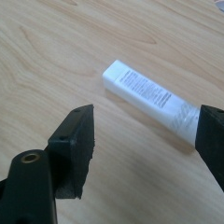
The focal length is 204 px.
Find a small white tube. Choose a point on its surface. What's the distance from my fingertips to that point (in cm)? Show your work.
Where the fingertips would meet: pixel (141, 123), depth ≈ 11.2 cm
Small white tube: pixel (147, 95), depth ≈ 14.5 cm
Ahead = object depth − fingertip depth = 14.5 − 11.2 = 3.3 cm
Right of the fingertips ≈ 0.7 cm
Down from the fingertips ≈ -1.8 cm
Total distance = √(ahead² + right² + down²) = √(3.3² + 0.7² + (-1.8)²) = 3.8 cm
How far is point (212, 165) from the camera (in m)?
0.088
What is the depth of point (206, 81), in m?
0.175
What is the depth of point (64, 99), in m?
0.167
